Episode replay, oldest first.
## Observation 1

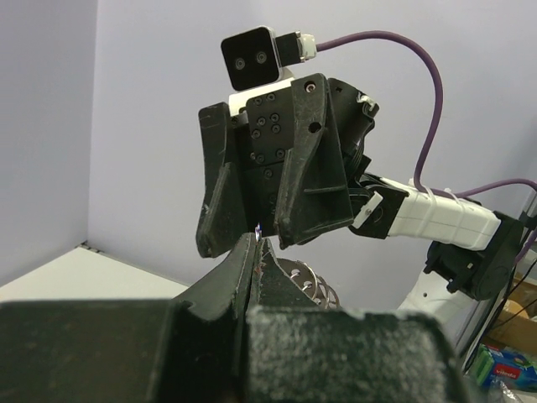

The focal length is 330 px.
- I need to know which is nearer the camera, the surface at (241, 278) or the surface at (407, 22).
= surface at (241, 278)
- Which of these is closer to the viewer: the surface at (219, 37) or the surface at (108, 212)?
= surface at (219, 37)
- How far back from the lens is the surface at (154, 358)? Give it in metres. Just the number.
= 0.033
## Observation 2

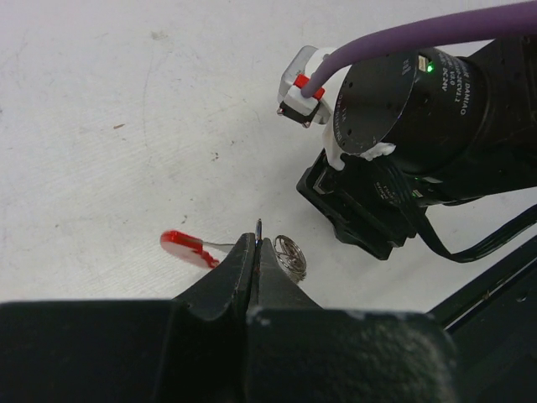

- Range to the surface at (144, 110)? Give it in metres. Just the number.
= 0.376
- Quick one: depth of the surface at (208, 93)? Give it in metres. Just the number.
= 0.394
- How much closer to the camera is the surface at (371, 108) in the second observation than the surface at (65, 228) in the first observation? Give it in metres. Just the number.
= 0.720
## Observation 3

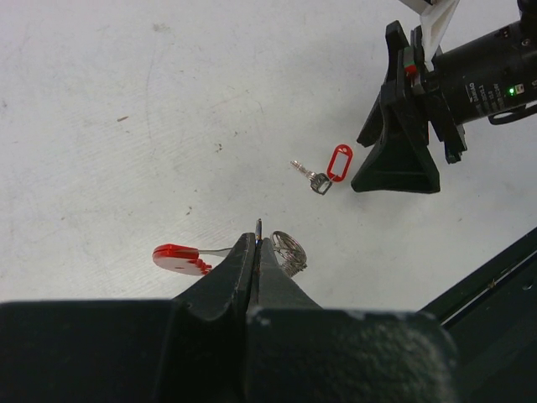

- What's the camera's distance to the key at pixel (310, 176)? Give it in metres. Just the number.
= 0.379
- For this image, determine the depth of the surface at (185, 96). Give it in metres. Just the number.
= 0.385
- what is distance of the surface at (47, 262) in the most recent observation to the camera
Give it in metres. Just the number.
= 0.321
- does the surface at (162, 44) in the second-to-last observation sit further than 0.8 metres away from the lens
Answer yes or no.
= No
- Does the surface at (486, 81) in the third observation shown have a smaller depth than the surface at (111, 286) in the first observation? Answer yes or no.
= Yes
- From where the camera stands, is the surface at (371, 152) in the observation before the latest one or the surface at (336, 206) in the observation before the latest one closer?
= surface at (371, 152) in the observation before the latest one
